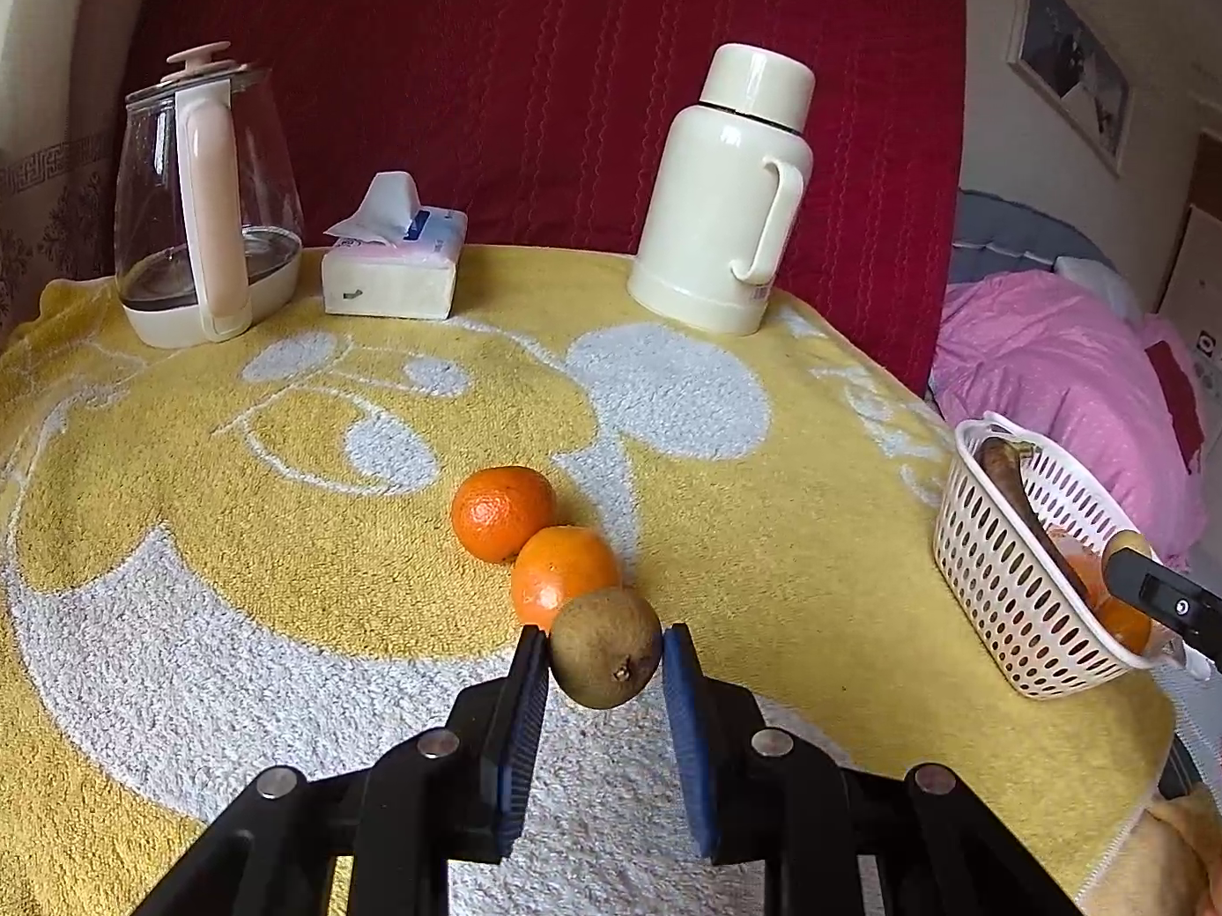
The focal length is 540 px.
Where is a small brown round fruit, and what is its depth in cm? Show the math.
Pixel: (607, 638)
Edge pixels: (590, 593), (622, 703)
Size in pixels = √((622 − 590)² + (703 − 593)²) = 115 px
Actual size ≈ 2.6 cm
Distance from the camera = focal length × actual size ÷ size in pixels = 540 × 2.6 ÷ 115 = 12.2 cm
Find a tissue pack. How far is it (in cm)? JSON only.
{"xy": [406, 276], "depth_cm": 32.2}
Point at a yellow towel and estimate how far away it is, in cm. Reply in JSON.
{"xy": [186, 571], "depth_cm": 16.6}
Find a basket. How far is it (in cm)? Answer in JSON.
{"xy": [1033, 622], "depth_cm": 17.7}
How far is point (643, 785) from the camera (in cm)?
15.1
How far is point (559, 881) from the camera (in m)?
0.12
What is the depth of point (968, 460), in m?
0.21
